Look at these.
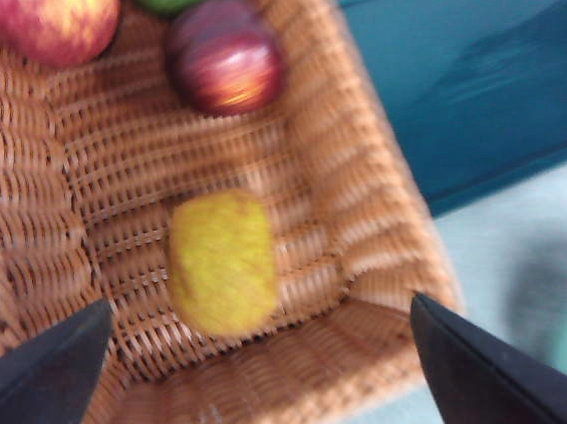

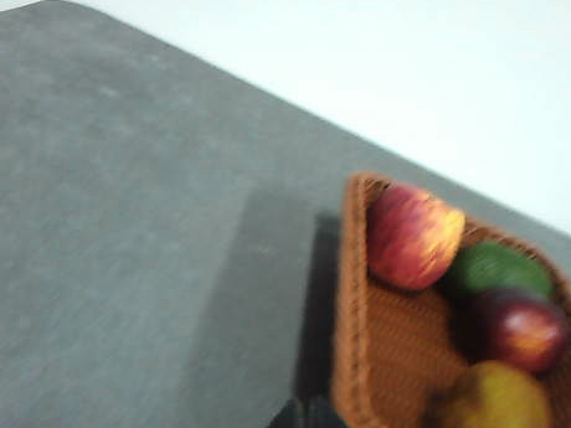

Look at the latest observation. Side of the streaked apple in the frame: right.
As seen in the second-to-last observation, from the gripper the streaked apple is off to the left.
